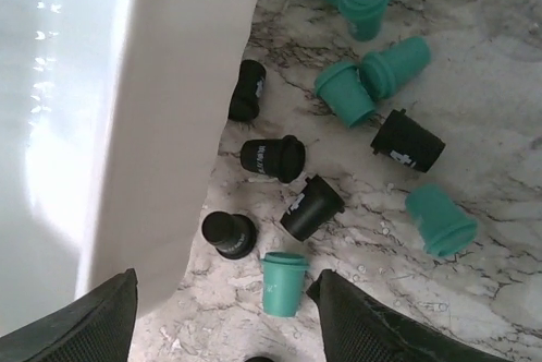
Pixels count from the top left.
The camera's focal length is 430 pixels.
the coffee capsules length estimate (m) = 0.045
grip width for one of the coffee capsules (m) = 0.029
